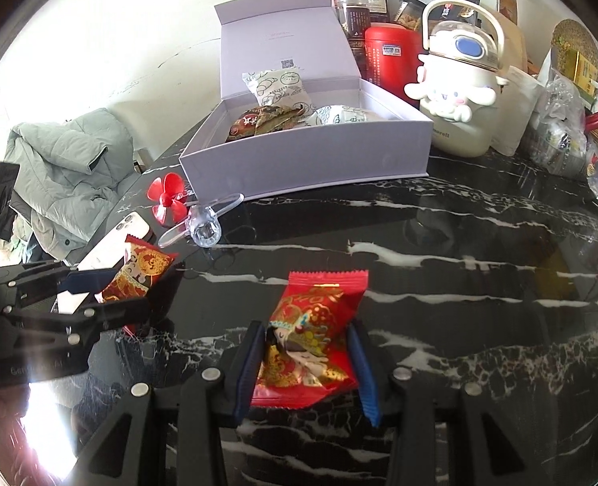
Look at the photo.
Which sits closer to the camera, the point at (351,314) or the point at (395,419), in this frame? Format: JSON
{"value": "point at (395,419)"}
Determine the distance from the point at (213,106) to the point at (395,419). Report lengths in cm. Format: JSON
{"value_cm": 80.0}
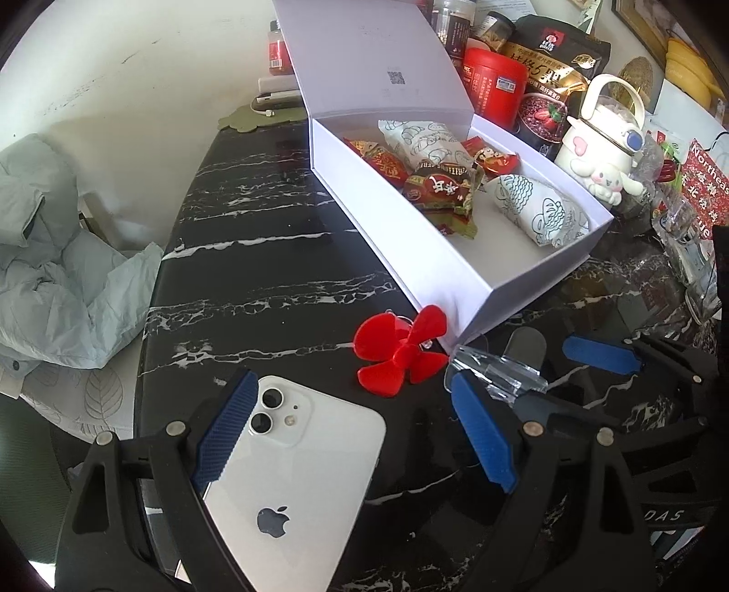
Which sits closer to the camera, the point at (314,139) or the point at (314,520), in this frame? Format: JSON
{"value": "point at (314,520)"}
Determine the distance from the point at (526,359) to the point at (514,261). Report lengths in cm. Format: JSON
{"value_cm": 10.1}
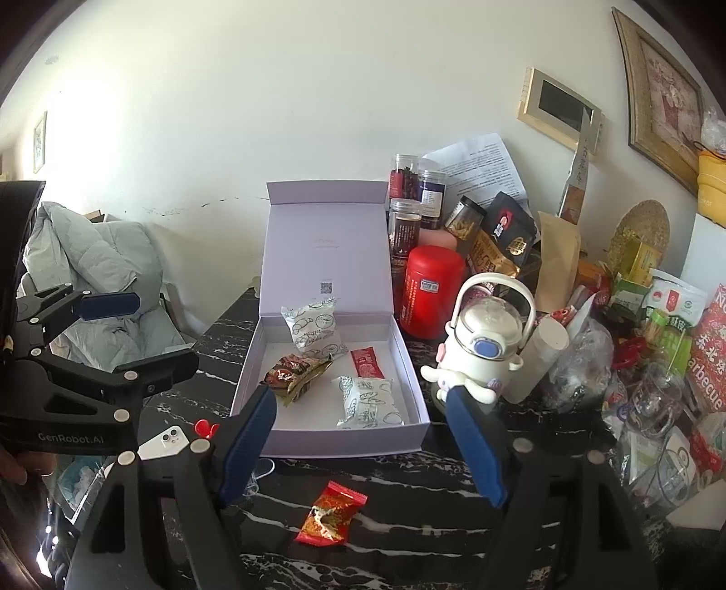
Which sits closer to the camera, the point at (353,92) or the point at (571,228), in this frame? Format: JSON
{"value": "point at (571,228)"}
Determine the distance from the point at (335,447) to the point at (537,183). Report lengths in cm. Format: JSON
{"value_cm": 66.9}
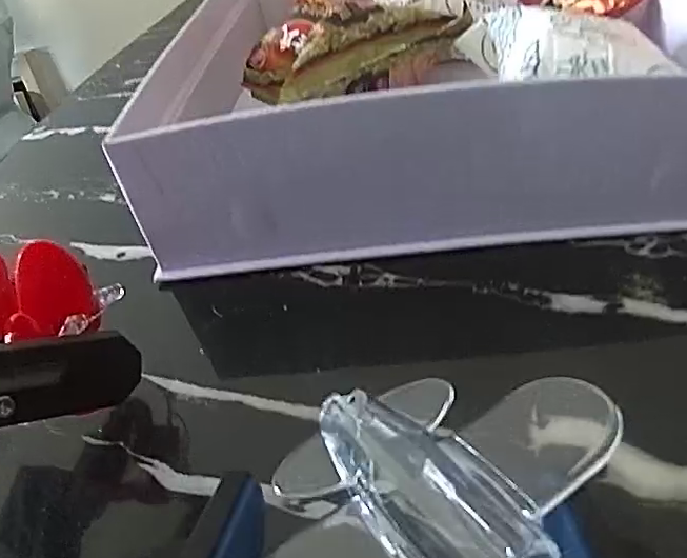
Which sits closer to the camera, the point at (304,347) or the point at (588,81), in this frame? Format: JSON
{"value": "point at (588,81)"}
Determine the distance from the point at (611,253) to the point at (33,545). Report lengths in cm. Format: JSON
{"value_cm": 20.1}
